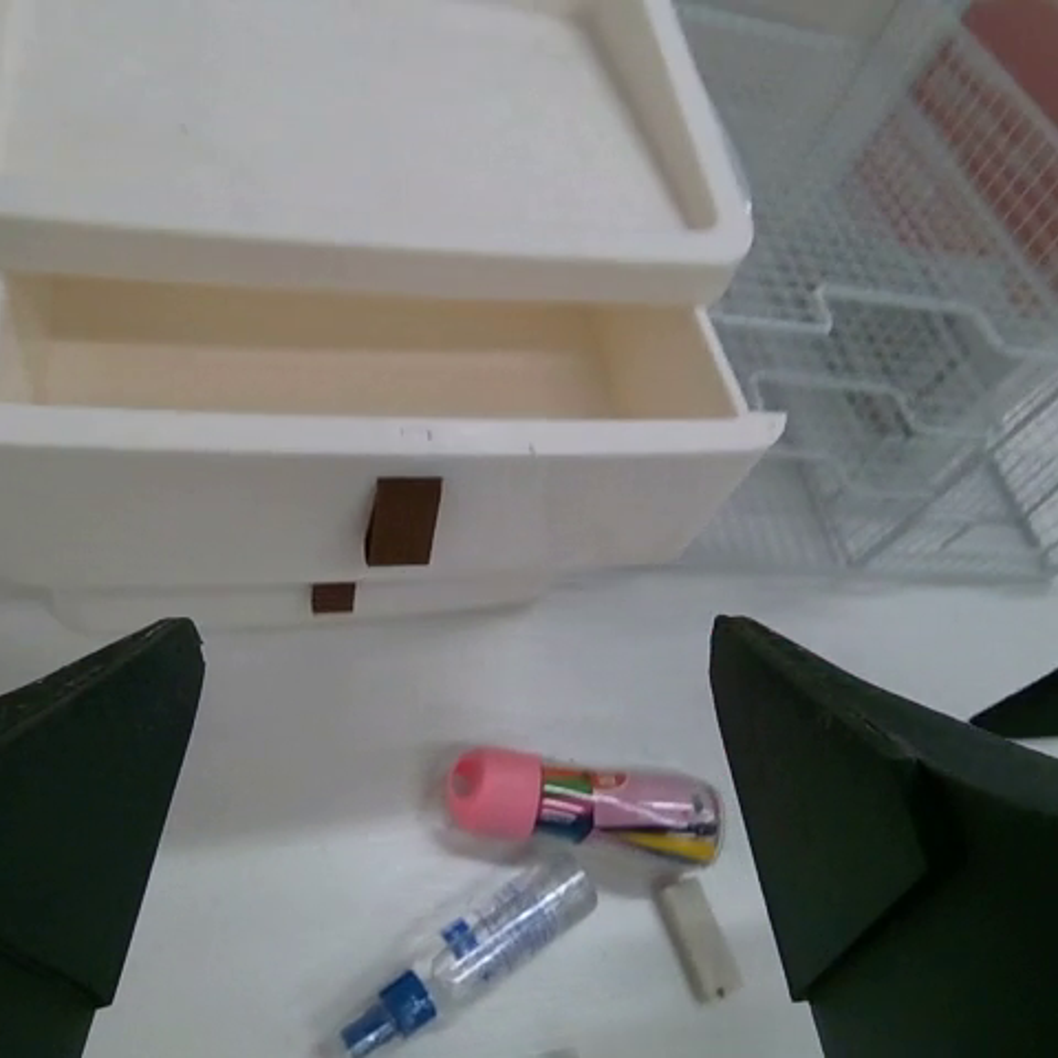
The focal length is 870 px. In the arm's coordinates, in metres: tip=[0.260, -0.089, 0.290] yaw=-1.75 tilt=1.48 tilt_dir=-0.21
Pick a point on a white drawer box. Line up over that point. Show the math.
White drawer box: pixel (155, 441)
Going straight down, the gripper lands at: (319, 926)
Error right in the picture ≈ -0.068 m
Error up in the picture ≈ 0.077 m
Picture right, in the arm's axes = (cos(yaw), sin(yaw)) = (cos(-1.75), sin(-1.75)) = (-0.178, -0.984)
Picture up, in the arm's axes = (-sin(yaw), cos(yaw)) = (0.984, -0.178)
Move = error right * picture right + error up * picture up = -0.068 * (-0.178, -0.984) + 0.077 * (0.984, -0.178) = (0.088, 0.053) m
Goal = tip + move = (0.260, -0.089) + (0.088, 0.053) = (0.348, -0.036) m
Distance to move = sqrt(0.088^2 + 0.053^2) = 0.103 m
Lined up to begin with (within 0.02 m)? 0.103 >= 0.02, so no
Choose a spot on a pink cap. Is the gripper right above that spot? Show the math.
Pink cap: pixel (492, 783)
Going straight down, the gripper lands at: (319, 926)
Error right in the picture ≈ 0.072 m
Error up in the picture ≈ 0.060 m
Picture right, in the arm's axes = (cos(yaw), sin(yaw)) = (cos(-1.75), sin(-1.75)) = (-0.178, -0.984)
Picture up, in the arm's axes = (-sin(yaw), cos(yaw)) = (0.984, -0.178)
Move = error right * picture right + error up * picture up = 0.072 * (-0.178, -0.984) + 0.060 * (0.984, -0.178) = (0.046, -0.082) m
Goal = tip + move = (0.260, -0.089) + (0.046, -0.082) = (0.306, -0.171) m
Distance to move = sqrt(0.046^2 + (-0.082)^2) = 0.094 m
Lined up (within 0.02 m)? 0.094 >= 0.02, so no
